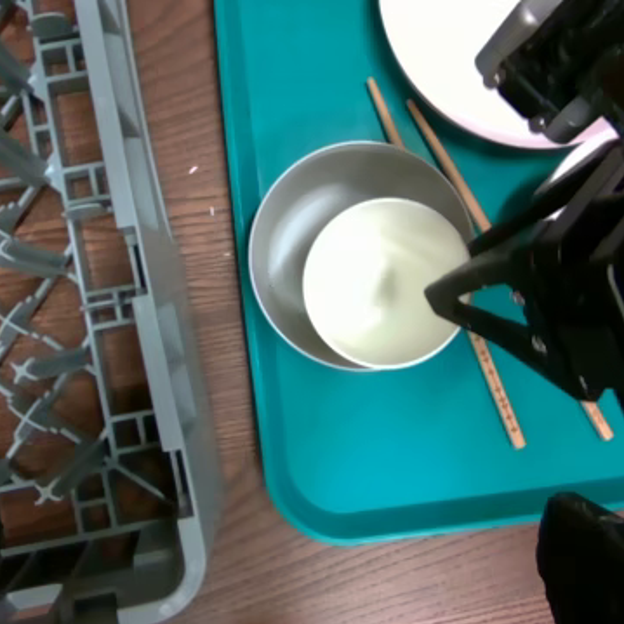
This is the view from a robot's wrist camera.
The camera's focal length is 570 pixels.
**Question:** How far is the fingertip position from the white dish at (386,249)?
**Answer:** 0.181 m

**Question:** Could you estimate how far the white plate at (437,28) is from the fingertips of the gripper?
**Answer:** 0.334 m

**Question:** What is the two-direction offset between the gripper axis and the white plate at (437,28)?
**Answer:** right by 0.100 m and up by 0.078 m

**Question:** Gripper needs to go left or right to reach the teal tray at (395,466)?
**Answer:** right

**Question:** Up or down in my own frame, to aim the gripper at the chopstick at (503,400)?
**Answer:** down

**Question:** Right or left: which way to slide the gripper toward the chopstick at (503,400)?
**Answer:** right

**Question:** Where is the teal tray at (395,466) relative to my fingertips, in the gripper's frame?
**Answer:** right by 0.076 m, down by 0.160 m and forward by 0.196 m

